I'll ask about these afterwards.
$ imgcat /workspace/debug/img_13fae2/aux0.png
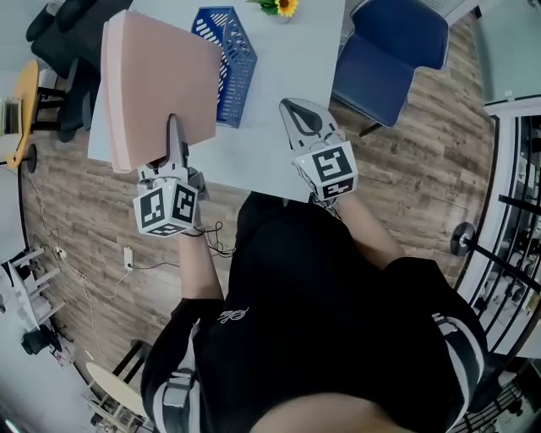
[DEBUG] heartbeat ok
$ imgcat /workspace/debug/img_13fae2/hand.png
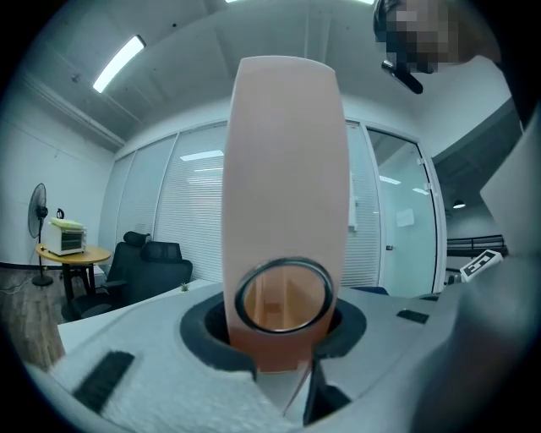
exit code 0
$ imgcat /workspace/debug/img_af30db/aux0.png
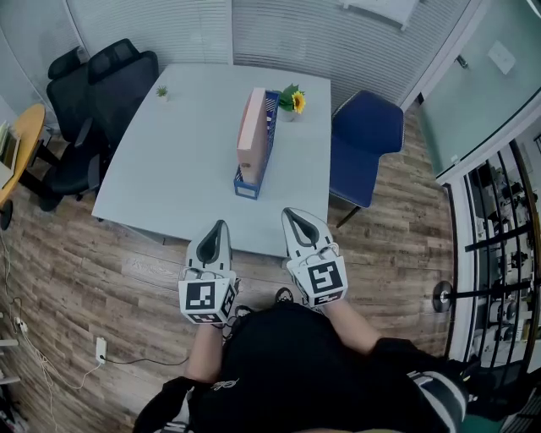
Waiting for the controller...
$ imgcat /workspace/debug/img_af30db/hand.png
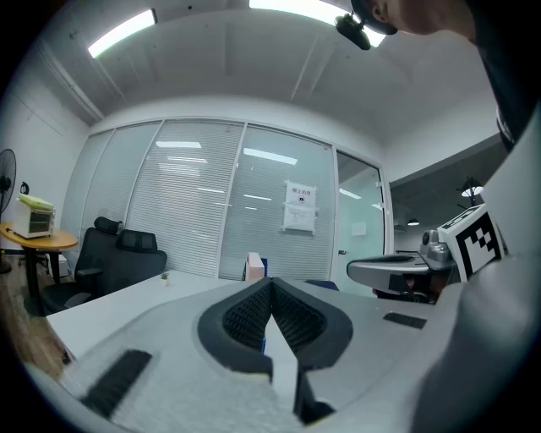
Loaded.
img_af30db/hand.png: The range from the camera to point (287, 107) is 143 cm.
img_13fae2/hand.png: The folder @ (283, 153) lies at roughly 5 cm from the camera.
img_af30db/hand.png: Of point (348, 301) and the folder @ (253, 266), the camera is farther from the folder @ (253, 266).
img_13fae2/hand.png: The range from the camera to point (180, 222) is 105 cm.
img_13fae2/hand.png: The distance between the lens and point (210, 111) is 128 cm.
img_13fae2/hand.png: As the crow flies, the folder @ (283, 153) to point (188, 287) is 105 cm.
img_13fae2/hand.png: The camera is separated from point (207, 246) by 98 cm.
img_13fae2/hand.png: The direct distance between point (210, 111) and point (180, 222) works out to 141 cm.
